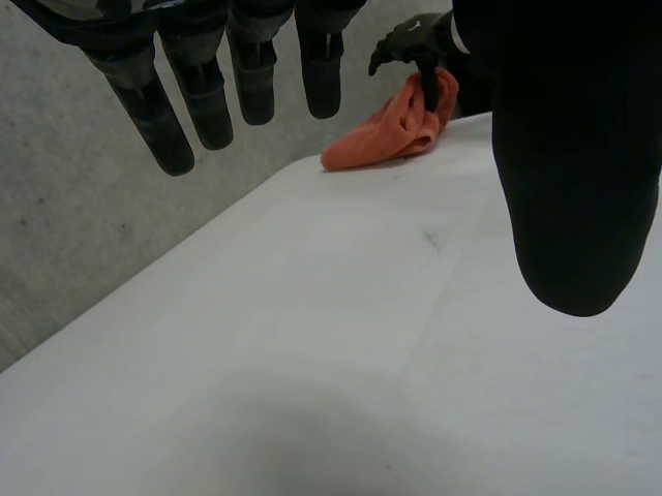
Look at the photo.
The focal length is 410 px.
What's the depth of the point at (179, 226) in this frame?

74.1 centimeters

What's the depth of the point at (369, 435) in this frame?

23.2 centimeters

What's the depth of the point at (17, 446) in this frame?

35.4 centimeters

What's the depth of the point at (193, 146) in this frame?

76.6 centimeters

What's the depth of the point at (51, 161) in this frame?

58.1 centimeters

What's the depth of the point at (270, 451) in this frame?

24.7 centimeters

